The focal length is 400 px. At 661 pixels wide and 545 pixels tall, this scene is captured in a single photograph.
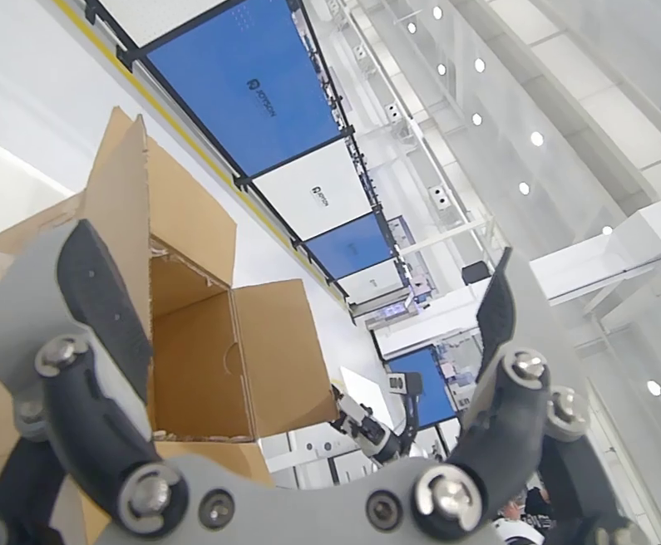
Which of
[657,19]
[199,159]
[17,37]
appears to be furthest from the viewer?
[657,19]

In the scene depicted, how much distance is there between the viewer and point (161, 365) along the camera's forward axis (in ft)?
1.821

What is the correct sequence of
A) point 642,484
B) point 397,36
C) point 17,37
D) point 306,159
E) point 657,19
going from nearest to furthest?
point 17,37 < point 306,159 < point 657,19 < point 642,484 < point 397,36

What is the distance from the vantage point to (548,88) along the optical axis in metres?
5.883

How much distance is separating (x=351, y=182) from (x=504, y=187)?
457.7 centimetres

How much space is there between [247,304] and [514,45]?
7155 mm

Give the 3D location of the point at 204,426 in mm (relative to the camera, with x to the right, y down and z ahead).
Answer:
(-160, 195, 509)

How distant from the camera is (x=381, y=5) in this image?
754.8 cm

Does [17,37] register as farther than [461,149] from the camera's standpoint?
No

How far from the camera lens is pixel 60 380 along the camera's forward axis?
7.2 cm

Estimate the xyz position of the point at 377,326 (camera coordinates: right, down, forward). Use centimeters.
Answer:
(82.8, 92.7, 716.3)

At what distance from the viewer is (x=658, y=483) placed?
20.233 feet

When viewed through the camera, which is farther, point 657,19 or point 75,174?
point 657,19

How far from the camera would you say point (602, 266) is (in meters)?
5.790

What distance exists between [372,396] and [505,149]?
6.487 metres

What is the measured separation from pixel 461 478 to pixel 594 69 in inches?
275.88

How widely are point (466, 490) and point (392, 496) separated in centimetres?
1.1

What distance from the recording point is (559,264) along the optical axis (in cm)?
610.2

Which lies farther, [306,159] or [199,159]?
[306,159]

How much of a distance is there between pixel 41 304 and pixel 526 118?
7.663 m

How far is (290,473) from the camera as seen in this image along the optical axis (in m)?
2.415

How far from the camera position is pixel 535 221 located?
7.168 m

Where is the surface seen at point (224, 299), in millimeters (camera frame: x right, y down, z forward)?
(-152, 39, 575)
